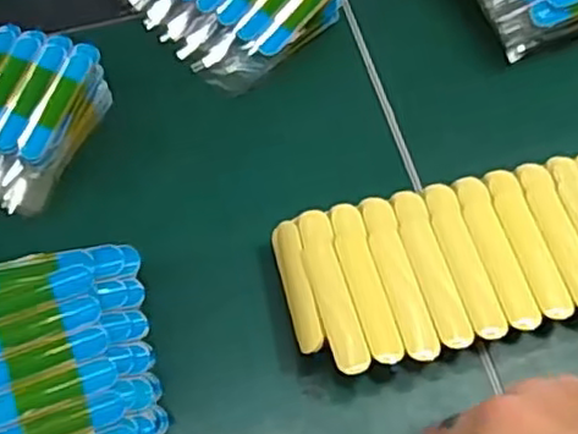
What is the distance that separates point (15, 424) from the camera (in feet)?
1.049

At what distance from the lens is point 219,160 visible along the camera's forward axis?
411 mm

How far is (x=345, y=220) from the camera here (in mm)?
356

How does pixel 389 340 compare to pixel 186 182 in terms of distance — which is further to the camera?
pixel 186 182

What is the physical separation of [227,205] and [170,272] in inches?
1.84

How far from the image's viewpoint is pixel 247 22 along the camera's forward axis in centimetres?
41.8

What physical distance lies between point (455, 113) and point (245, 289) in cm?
15.1

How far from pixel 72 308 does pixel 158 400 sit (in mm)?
60

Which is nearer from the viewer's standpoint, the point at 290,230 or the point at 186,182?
the point at 290,230

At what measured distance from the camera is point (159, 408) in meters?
0.350

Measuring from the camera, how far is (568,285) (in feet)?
1.127

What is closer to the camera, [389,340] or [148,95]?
[389,340]

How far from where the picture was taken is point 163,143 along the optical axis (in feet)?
1.367

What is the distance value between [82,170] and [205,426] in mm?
153

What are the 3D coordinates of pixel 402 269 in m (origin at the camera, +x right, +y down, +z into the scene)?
(0.050, 0.023, 0.346)

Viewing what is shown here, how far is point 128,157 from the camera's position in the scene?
41.3cm

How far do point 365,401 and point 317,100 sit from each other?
16.6cm

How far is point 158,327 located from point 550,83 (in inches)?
9.78

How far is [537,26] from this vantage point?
15.99 inches

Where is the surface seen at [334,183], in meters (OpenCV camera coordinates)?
(0.023, -0.018, 0.405)

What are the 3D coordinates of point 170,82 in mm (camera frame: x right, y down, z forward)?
(-68, -76, 427)
